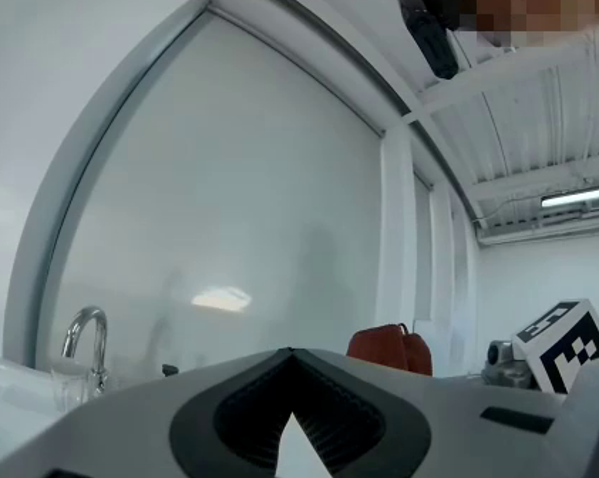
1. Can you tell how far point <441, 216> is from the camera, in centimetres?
218.4 cm
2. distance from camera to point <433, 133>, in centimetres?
176.0 cm
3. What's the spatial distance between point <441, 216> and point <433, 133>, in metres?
0.932 m
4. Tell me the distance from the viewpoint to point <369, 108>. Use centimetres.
156.8 cm
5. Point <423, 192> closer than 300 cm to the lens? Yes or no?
Yes
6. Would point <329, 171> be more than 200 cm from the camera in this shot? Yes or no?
No
